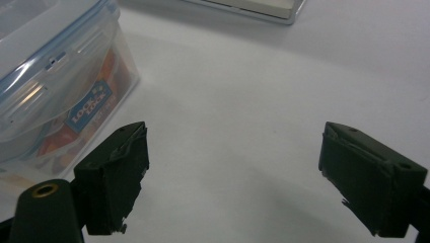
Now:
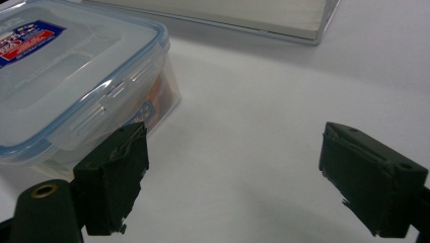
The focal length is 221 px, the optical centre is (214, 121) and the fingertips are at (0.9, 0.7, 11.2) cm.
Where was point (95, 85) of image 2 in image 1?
[28, 56]
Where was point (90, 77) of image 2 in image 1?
[21, 47]
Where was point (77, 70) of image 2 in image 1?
[4, 38]
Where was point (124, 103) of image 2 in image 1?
[70, 81]
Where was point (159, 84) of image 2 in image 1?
[112, 60]
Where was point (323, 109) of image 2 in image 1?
[301, 96]
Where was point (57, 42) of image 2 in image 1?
out of view
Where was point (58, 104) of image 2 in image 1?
out of view
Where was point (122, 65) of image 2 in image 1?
[62, 32]
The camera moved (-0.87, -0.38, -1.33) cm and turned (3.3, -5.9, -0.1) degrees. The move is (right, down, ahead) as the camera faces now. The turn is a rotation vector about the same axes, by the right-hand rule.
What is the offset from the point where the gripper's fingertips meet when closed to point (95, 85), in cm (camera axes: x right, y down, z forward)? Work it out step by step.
In image 1: (28, 56)
Lens distortion: small
Without the rotation = (28, 56) rotated by (-3.3, 5.9, 0.1) degrees = (66, 74)
Parallax in x = 66 - 95 = -29 px
Pixels from centre = 66 - 214 = -148 px
Depth = (focal length · move right - pixels from centre · move ahead) / parallax = (221 · (-0.87) - (-148) · (-1.33)) / (-29) = (-192.27 - 196.84) / (-29) = -389.11 / (-29) = 13.4 cm
Right of the camera = (x - centre x) · depth / focal length = (95 - 214) · 13.4 / 221 = -7.2 cm
Down from the camera = (y - centre y) · depth / focal length = (85 - 121) · 13.4 / 221 = -2.2 cm
From the fingertips = (right, down, depth) - fingertips = (-7.2, -2.2, 13.4) - (0.9, 0.7, 11.2) = (-8.1, -2.9, 2.2) cm
Is that point where the fingertips would close? no
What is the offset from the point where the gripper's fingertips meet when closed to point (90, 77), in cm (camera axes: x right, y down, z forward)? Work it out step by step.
In image 1: (21, 47)
Lens distortion: small
Without the rotation = (21, 47) rotated by (-3.3, 5.9, 0.1) degrees = (61, 66)
Parallax in x = 61 - 90 = -29 px
Pixels from centre = 61 - 214 = -153 px
Depth = (focal length · move right - pixels from centre · move ahead) / parallax = (221 · (-0.87) - (-153) · (-1.33)) / (-29) = (-192.27 - 203.49) / (-29) = -395.76 / (-29) = 13.6 cm
Right of the camera = (x - centre x) · depth / focal length = (90 - 214) · 13.6 / 221 = -7.6 cm
Down from the camera = (y - centre y) · depth / focal length = (77 - 121) · 13.6 / 221 = -2.7 cm
From the fingertips = (right, down, depth) - fingertips = (-7.6, -2.7, 13.6) - (0.9, 0.7, 11.2) = (-8.5, -3.4, 2.4) cm
Is that point where the fingertips would close? no
